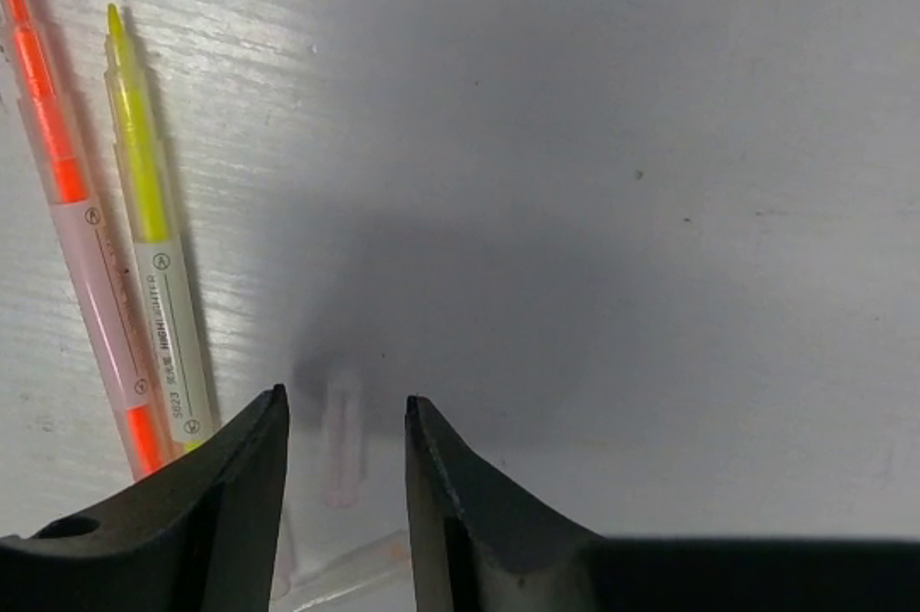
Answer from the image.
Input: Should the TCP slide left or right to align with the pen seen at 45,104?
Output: Left
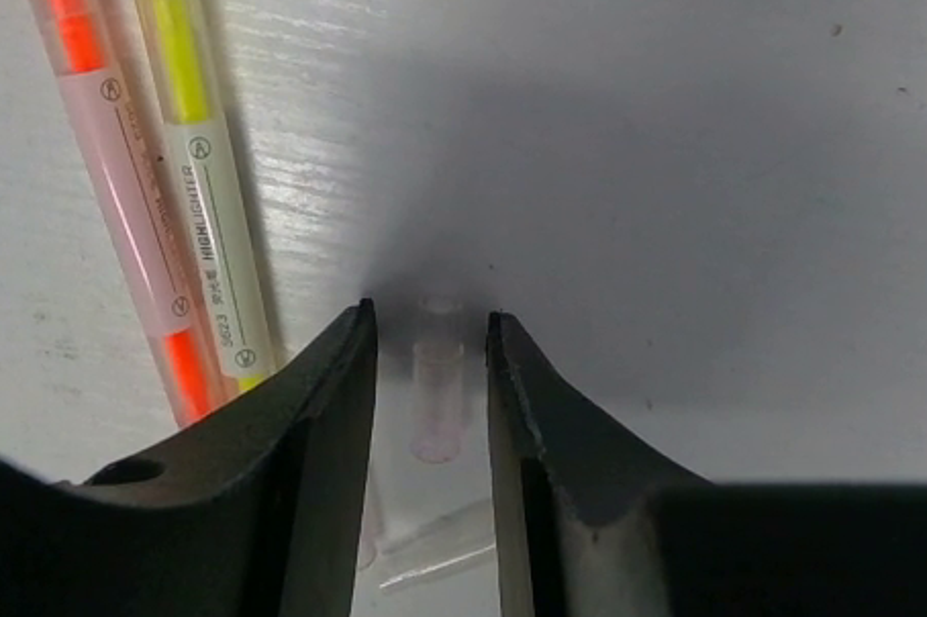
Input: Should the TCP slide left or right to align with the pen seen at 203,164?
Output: Left
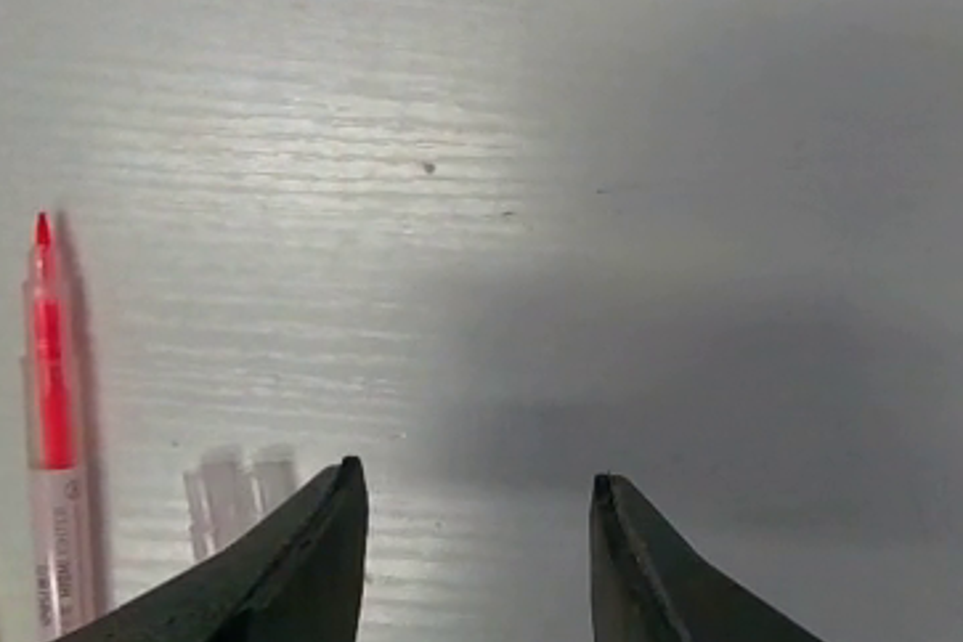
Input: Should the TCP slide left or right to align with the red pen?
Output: Left
